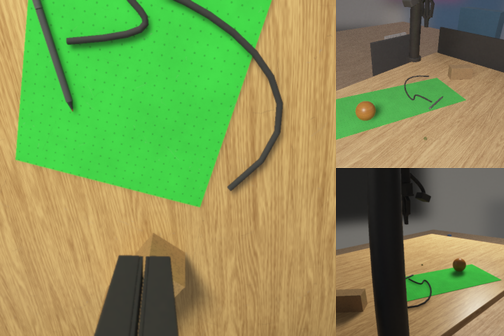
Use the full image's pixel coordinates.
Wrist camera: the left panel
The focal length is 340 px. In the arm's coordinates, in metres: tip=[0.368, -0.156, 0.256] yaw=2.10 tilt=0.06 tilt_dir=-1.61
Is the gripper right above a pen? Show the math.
Pen: pixel (53, 52)
Spot straight below the gripper: (175, 92)
Offset right in the image ≈ -0.123 m
Offset up in the image ≈ 0.038 m
Image right, in the arm's axes = (cos(yaw), sin(yaw)) = (cos(2.10), sin(2.10)) = (-0.505, 0.863)
Image up, in the arm's axes = (-sin(yaw), cos(yaw)) = (-0.863, -0.505)
Move = offset right · image right + offset up · image up = -0.123 · (-0.505, 0.863) + 0.038 · (-0.863, -0.505) = (0.029, -0.125) m
Target = tip + move = (0.368, -0.156) + (0.029, -0.125) = (0.397, -0.281) m
Distance to move = √(0.029² + (-0.125)²) = 0.128 m
Lined up (within 0.02 m)? 0.128 ≥ 0.02, so no
